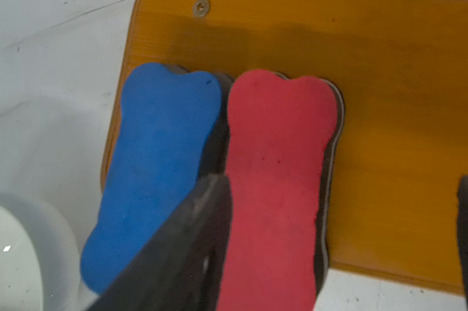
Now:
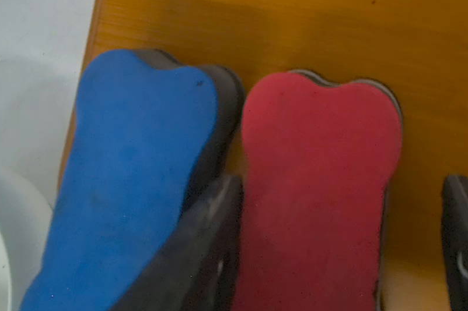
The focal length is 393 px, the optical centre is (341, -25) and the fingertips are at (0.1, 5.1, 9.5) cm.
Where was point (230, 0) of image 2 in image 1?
[229, 25]
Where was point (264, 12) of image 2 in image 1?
[254, 32]
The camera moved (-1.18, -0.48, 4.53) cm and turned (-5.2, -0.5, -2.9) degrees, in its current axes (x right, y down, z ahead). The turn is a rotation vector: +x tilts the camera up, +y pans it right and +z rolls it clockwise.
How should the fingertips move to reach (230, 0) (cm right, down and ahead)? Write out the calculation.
Match in image 1: (229, 25)
Lens distortion: small, but non-square pixels can throw off triangulation
Depth ≈ 12.1 cm
Right of the camera = (x - centre x) × depth / focal length = (230 - 341) × 12.1 / 393 = -3.4 cm
Down from the camera = (y - centre y) × depth / focal length = (0 - (-25)) × 12.1 / 393 = 0.8 cm
Offset = (right, down, depth) - fingertips = (-3.4, 0.8, 12.1) - (0.1, 5.1, 9.5) = (-3.5, -4.3, 2.6) cm
Would closing now pinch that exact spot? no
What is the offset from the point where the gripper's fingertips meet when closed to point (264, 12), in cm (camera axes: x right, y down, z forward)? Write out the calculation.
Match in image 1: (254, 32)
Lens distortion: small, but non-square pixels can throw off triangulation
Depth ≈ 12.0 cm
Right of the camera = (x - centre x) × depth / focal length = (264 - 341) × 12.0 / 393 = -2.4 cm
Down from the camera = (y - centre y) × depth / focal length = (12 - (-25)) × 12.0 / 393 = 1.1 cm
Offset = (right, down, depth) - fingertips = (-2.4, 1.1, 12.0) - (0.1, 5.1, 9.5) = (-2.5, -4.0, 2.5) cm
Would closing now pinch that exact spot? no
